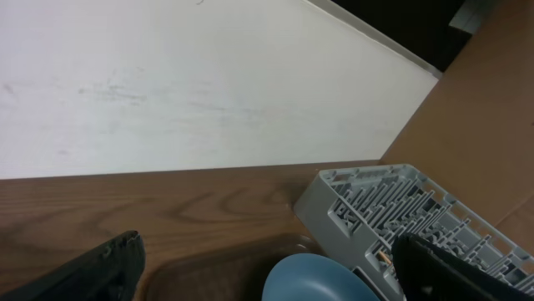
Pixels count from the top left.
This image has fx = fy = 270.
From the hand's current position, the brown tray at column 221, row 275 is to the left.
In the camera picture, the jaws need to travel toward the brown tray at column 221, row 275 by going down.
Straight-line range from the fingertips to the blue plate at column 309, row 278: 35.6 cm.
Measured along the approach axis, the fingertips are short of the brown tray at column 221, row 275 by 19.2 cm.
